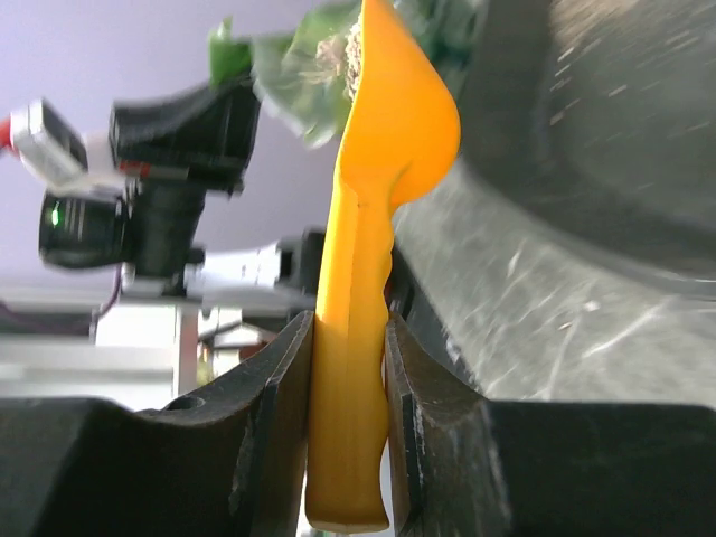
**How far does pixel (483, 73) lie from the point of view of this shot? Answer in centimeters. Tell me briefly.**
Pixel (483, 73) is at a depth of 30.3 cm.

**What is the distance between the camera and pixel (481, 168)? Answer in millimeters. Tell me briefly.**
Pixel (481, 168) lies at roughly 296 mm from the camera.

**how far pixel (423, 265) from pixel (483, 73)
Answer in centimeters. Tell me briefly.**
The distance from pixel (423, 265) to pixel (483, 73) is 25.8 cm.

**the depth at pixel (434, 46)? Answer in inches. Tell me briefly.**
Pixel (434, 46) has a depth from the camera of 12.6 in.

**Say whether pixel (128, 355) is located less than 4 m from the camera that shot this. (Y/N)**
Y.

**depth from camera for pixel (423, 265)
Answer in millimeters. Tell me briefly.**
The depth of pixel (423, 265) is 524 mm.

